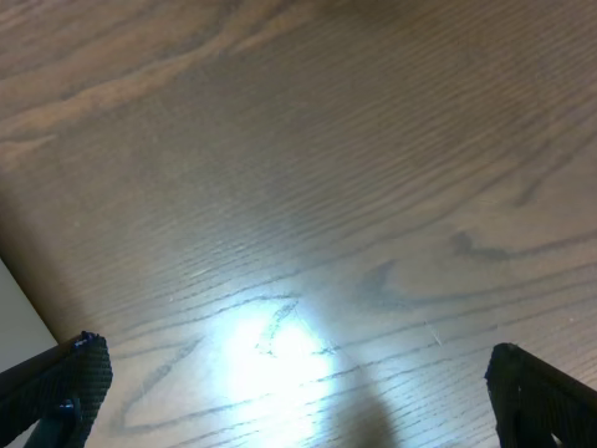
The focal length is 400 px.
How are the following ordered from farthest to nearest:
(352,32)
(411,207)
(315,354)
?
1. (315,354)
2. (411,207)
3. (352,32)

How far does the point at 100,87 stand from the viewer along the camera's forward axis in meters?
0.28

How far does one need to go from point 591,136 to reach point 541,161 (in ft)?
0.12

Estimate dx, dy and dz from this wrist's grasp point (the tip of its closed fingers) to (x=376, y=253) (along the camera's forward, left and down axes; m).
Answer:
(0.207, -0.059, -0.013)

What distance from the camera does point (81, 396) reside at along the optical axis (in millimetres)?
85

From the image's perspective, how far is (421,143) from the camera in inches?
11.30

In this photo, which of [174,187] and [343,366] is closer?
[174,187]

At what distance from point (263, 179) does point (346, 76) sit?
9.2 centimetres

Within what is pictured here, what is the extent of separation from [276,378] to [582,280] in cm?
24.7

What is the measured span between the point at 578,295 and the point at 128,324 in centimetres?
34.8

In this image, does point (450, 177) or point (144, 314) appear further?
point (144, 314)

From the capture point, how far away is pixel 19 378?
7.2 cm

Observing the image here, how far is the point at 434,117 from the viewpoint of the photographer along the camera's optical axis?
0.28 metres

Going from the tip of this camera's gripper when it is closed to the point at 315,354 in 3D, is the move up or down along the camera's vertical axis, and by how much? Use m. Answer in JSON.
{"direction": "down", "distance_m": 0.068}

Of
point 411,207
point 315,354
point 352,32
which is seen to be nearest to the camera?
point 352,32

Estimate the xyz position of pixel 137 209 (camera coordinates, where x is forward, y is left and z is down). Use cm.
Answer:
(29.6, 11.9, -1.1)

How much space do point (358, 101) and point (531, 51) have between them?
0.12 m

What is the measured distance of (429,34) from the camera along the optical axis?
0.27 metres

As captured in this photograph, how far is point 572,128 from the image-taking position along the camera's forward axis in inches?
11.20

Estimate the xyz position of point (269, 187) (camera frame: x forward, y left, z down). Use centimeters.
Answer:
(29.3, 2.1, -2.7)

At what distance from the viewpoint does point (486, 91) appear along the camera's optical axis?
28.0 centimetres

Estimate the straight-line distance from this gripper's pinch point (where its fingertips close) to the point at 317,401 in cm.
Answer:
25.5

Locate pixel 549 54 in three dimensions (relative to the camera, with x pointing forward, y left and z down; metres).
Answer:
(0.275, -0.172, -0.117)

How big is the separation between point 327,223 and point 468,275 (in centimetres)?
11.4

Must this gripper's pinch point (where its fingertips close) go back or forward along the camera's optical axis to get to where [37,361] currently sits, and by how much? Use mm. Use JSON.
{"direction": "back", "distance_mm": 17}

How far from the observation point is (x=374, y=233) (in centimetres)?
29.9
